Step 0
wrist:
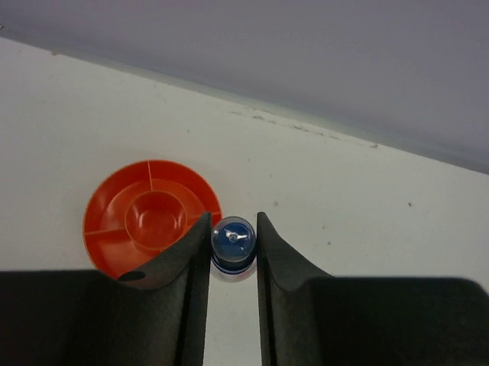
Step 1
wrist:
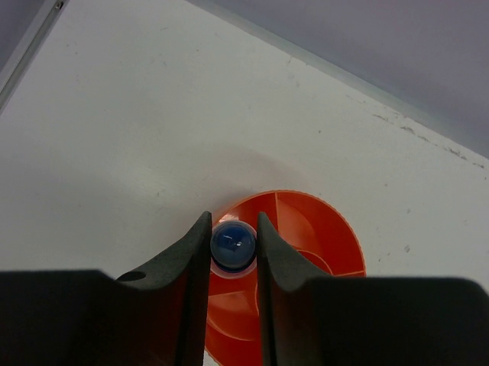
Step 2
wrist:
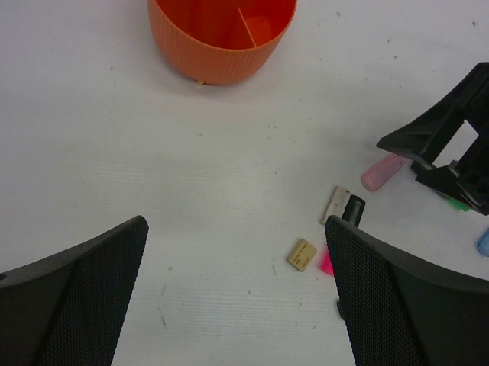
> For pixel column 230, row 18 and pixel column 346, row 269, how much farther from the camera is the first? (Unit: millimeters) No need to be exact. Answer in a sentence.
Behind pixel column 346, row 269, at a greater camera distance, sits pixel column 230, row 18, by 172 mm.
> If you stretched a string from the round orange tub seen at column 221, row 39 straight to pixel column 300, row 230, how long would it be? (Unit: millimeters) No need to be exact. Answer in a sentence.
The round orange tub seen at column 221, row 39 and pixel column 300, row 230 sit about 237 mm from each other.
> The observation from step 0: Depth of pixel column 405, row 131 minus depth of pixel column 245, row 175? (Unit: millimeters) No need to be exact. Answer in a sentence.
The distance from the camera to pixel column 405, row 131 exceeds that to pixel column 245, row 175 by 95 mm.
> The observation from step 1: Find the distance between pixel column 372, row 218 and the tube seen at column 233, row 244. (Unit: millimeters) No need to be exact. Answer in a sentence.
distance from pixel column 372, row 218 to the tube seen at column 233, row 244 is roughly 281 mm
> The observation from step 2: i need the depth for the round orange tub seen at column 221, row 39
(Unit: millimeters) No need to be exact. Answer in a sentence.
The photo places the round orange tub seen at column 221, row 39 at a depth of 322 mm.
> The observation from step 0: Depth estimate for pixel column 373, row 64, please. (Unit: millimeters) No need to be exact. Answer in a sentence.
The range from the camera to pixel column 373, row 64 is 423 mm.
